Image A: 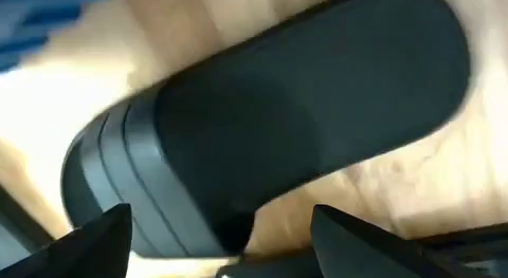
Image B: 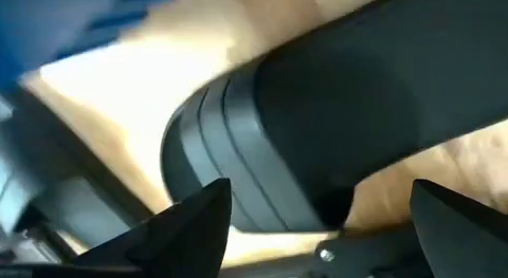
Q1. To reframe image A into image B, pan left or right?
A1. Left.

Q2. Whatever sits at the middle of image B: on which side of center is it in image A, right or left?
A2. Left.

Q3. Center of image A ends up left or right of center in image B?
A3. Right.

